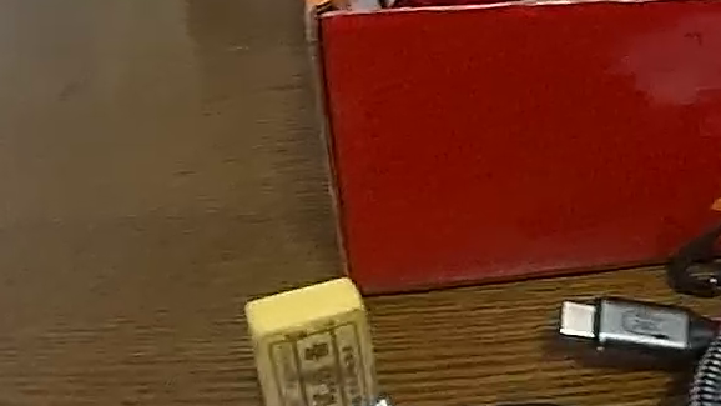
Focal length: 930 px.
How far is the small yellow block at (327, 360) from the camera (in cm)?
17.1
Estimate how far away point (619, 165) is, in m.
0.205
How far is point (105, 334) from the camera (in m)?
0.211
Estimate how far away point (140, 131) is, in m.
0.294
